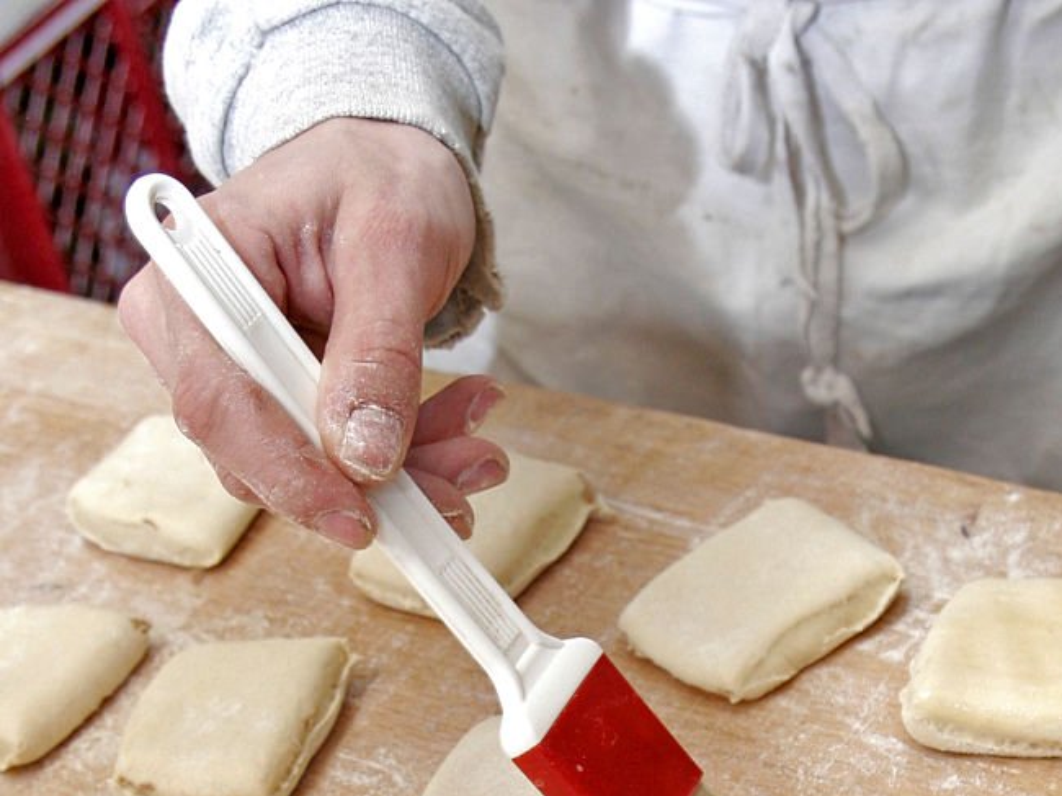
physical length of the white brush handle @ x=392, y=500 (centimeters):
15.1
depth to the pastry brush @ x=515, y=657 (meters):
0.601
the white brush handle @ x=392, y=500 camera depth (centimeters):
60.3
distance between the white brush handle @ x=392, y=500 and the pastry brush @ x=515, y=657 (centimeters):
4.5
